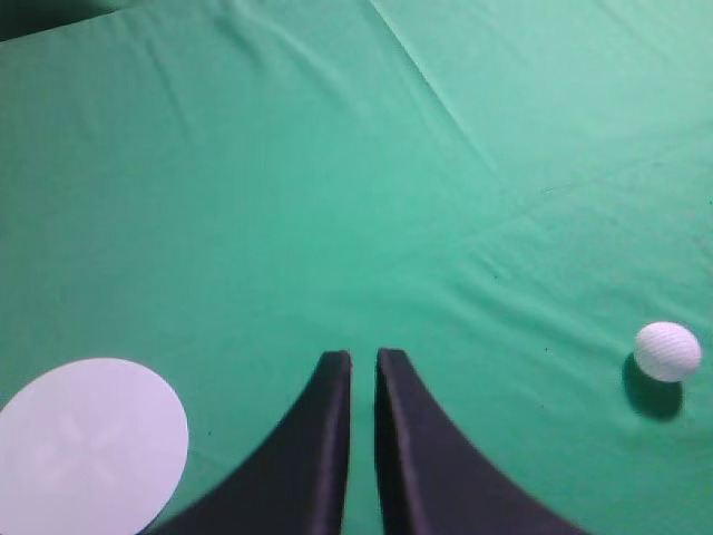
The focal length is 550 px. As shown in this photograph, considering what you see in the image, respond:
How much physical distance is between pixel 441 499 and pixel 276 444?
0.03 meters

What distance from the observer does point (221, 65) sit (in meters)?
0.52

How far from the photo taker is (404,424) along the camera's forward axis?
8.7 centimetres

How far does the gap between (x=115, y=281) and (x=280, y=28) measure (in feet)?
0.97

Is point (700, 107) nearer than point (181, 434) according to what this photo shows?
No

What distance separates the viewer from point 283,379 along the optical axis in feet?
1.23

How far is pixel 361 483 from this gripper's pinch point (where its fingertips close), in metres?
0.25

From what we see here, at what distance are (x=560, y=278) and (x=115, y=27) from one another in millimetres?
469

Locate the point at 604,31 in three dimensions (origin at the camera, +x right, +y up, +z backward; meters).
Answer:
(0.248, 0.218, -0.554)

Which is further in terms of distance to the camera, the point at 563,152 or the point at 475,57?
the point at 475,57

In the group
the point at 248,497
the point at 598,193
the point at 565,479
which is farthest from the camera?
the point at 598,193

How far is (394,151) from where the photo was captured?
474mm

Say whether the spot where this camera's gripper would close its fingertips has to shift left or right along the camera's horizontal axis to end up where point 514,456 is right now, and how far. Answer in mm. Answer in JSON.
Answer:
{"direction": "right", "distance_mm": 99}

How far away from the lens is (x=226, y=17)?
0.55m

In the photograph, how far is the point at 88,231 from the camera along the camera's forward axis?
425 mm

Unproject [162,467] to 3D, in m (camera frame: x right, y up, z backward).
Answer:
(-0.120, -0.134, -0.340)

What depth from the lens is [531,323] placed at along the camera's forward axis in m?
0.40

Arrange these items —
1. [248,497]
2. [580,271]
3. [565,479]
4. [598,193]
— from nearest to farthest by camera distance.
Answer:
[248,497] < [565,479] < [580,271] < [598,193]

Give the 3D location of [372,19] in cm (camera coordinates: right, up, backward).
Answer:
(1.6, 23.1, -55.3)

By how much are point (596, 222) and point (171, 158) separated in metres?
0.35

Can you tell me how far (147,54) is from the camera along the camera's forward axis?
20.43 inches

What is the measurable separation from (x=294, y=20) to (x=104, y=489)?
0.44 meters

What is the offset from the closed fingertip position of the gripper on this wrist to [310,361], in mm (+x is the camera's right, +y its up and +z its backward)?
(-34, -46, -259)

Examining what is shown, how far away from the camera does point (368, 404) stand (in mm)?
367

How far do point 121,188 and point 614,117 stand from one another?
0.43 m

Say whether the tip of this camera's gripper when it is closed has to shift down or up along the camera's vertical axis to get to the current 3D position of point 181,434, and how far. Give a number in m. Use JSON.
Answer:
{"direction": "down", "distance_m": 0.086}

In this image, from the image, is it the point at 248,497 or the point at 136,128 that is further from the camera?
the point at 136,128
